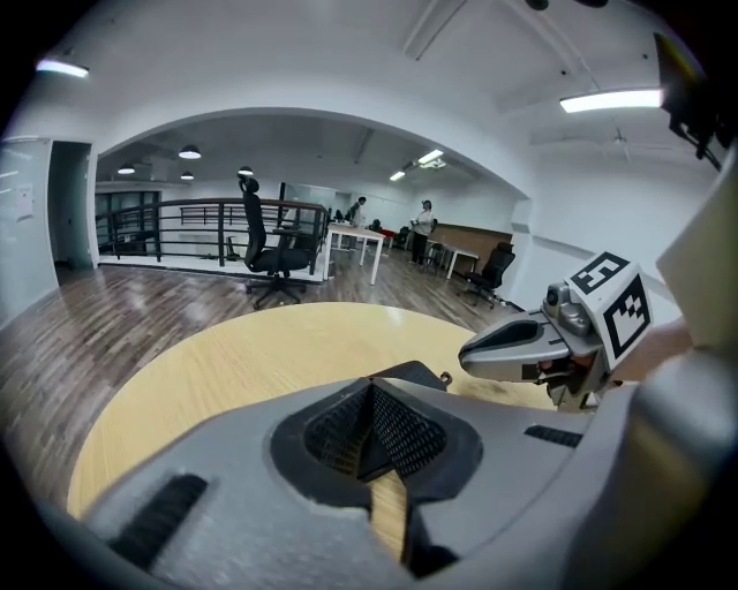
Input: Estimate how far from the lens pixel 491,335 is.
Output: Pixel 491,335 sits about 0.170 m away.
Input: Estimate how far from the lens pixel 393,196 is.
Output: Pixel 393,196 sits about 5.789 m away.
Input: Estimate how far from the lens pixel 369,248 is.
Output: Pixel 369,248 sits about 5.591 m away.
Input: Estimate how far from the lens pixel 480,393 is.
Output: Pixel 480,393 sits about 0.187 m away.
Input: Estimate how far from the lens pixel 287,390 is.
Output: Pixel 287,390 sits about 0.153 m away.
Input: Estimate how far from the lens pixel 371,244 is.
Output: Pixel 371,244 sits about 6.238 m away.
